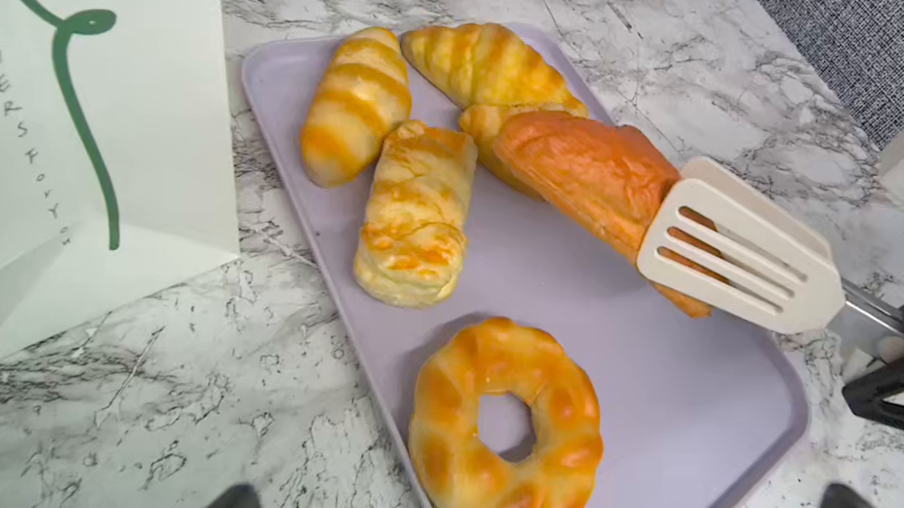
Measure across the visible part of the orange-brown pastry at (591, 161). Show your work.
Physical size ≈ 4.5 cm
Edges: (557, 208), (617, 128)
Size in pixels = √((617 - 557)² + (208 - 128)²) = 100 px
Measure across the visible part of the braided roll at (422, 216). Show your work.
Physical size ≈ 5.7 cm
Edges: (367, 205), (466, 226)
Size in pixels = √((466 - 367)² + (226 - 205)²) = 101 px
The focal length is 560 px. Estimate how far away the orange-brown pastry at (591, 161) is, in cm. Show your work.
Distance = focal length × physical size / size in pixels = 560 × 4.5 / 100 = 25.2 cm
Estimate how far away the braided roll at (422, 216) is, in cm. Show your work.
Distance = focal length × physical size / size in pixels = 560 × 5.7 / 101 = 31.6 cm
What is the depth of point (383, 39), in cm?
39.2
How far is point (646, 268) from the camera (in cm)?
25.9
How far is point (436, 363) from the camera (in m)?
0.286
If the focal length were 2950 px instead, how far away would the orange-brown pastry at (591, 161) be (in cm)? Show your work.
Distance = focal length × physical size / size in pixels = 2950 × 4.5 / 100 = 132.8 cm
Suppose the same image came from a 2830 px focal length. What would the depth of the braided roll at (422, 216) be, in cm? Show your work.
Distance = focal length × physical size / size in pixels = 2830 × 5.7 / 101 = 159.7 cm
